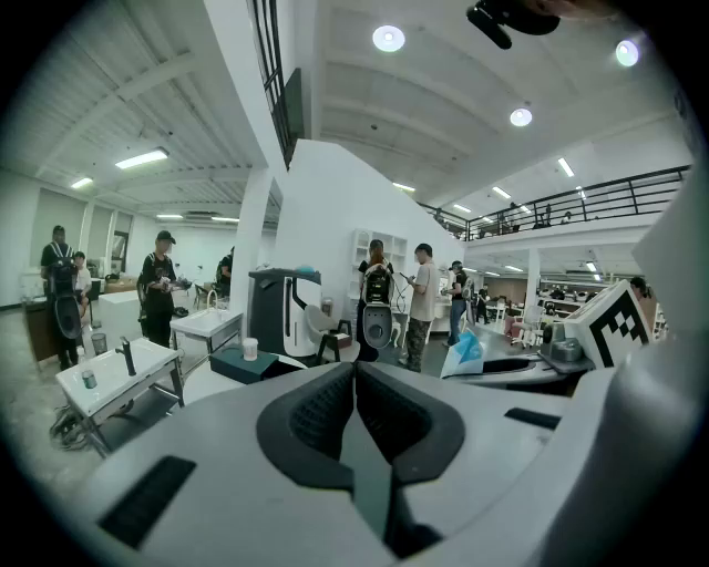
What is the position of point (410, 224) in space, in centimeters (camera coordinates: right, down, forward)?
(115.8, -118.1, 327.0)

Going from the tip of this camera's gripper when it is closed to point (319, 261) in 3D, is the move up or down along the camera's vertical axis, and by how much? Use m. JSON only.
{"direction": "up", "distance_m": 0.399}

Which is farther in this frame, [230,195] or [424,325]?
[230,195]

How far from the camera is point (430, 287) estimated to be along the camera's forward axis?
2053 millimetres

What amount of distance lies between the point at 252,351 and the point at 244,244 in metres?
1.80

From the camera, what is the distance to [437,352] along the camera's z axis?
9.490 feet

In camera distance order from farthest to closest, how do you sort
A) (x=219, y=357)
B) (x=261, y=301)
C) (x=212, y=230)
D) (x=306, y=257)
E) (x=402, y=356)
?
(x=212, y=230), (x=306, y=257), (x=402, y=356), (x=261, y=301), (x=219, y=357)

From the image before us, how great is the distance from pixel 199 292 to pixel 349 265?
4.93 metres

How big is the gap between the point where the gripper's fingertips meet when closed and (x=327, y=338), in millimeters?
1247

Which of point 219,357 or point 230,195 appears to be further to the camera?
point 230,195

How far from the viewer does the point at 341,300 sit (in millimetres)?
3007

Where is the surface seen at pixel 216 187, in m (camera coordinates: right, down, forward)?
(-3.107, -2.115, 2.849)

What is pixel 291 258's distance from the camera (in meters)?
2.87

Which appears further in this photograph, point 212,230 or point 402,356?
point 212,230

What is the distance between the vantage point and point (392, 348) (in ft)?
8.96

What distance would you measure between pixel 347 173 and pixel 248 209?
2.08 m

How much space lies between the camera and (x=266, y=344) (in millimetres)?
1513

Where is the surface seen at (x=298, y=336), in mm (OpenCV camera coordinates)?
(-555, 548, 1575)

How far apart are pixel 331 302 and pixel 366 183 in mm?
2446

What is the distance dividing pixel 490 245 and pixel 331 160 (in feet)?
16.75

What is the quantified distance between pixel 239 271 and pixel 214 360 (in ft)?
5.53

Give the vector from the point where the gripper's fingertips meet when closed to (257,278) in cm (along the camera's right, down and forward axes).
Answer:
(-95.9, -8.0, 140.4)

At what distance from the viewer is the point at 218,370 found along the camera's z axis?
20.59 inches

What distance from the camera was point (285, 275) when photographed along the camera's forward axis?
154.9 centimetres

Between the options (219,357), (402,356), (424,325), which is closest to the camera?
(219,357)

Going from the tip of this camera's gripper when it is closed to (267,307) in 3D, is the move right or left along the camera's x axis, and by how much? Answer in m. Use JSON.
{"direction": "left", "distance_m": 0.851}

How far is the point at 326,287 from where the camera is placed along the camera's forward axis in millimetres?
2964
